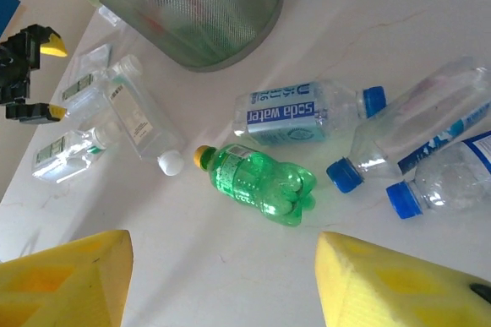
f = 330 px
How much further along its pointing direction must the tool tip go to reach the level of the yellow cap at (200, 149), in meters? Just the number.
0.296

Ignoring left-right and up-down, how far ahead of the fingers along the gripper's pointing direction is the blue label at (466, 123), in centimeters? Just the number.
18.2

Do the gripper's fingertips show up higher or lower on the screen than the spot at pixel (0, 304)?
Higher

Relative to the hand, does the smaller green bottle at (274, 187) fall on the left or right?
right

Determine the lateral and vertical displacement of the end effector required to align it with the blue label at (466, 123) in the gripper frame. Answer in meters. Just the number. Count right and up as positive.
0.205, -0.049

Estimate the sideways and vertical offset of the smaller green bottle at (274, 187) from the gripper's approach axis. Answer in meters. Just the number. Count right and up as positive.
0.051, -0.125

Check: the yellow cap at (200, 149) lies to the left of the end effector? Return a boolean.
True

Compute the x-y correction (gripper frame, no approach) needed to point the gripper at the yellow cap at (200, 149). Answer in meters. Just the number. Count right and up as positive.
-0.027, -0.142

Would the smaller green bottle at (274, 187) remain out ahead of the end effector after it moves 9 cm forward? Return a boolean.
True

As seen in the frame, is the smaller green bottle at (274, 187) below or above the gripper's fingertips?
Above

